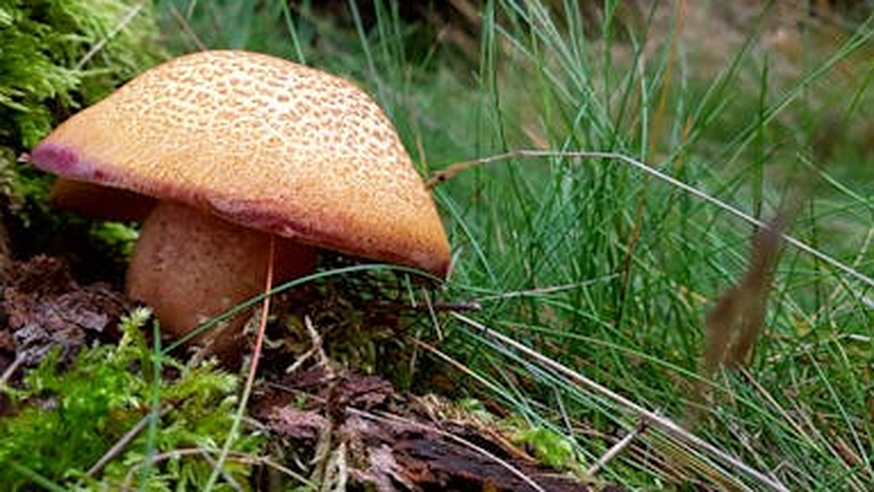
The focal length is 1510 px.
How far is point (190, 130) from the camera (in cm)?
33.3
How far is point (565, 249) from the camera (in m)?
0.391
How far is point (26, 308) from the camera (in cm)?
34.7
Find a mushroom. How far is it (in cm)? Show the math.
Position in the image: (240, 183)
Edges: (35, 165), (431, 197)
Size in the image = sqrt((431 - 35)^2 + (197 - 165)^2) = 397 px
Actual size: about 8.9 cm
Depth = focal length * actual size / size in the image = 1510 * 8.9 / 397 = 33.9 cm
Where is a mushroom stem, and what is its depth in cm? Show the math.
Position in the image: (205, 269)
Edges: (128, 267), (310, 272)
Size in the image = sqrt((310 - 128)^2 + (272 - 267)^2) = 182 px
Actual size: about 4.3 cm
Depth = focal length * actual size / size in the image = 1510 * 4.3 / 182 = 35.7 cm
